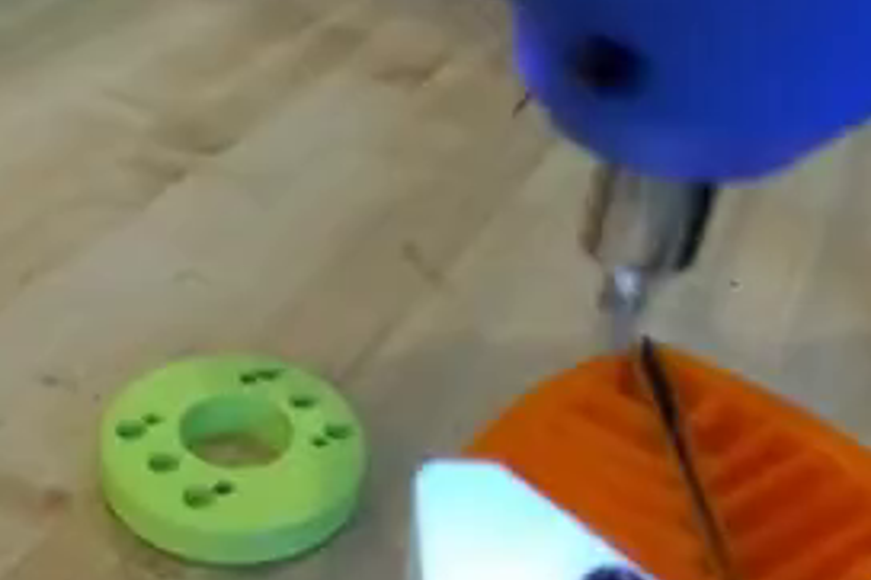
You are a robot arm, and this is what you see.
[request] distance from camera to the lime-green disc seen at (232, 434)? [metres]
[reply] ~0.419 metres
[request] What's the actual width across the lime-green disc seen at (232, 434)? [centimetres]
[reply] ~8.7 centimetres
